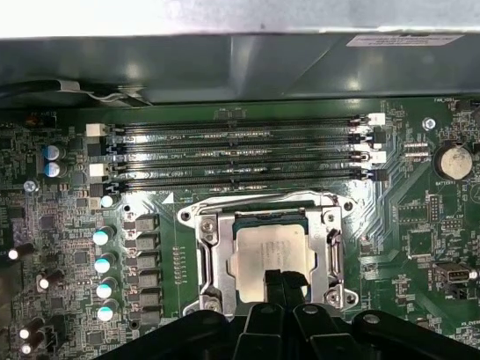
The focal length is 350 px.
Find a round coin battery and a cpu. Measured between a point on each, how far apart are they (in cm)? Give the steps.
Round coin battery: pixel (453, 162), depth ≈ 20.6 cm
Cpu: pixel (272, 257), depth ≈ 19.4 cm
Difference in the image plane ≈ 12.0 cm
Depth difference = 20.6 − 19.4 = 1.2 cm
Straight-line distance = √(difference in the image plane² + depth difference²) = √(12.0² + 1.2²) = 12.1 cm
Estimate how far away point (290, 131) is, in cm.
20.0
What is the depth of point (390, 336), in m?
0.10
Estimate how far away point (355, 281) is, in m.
0.21
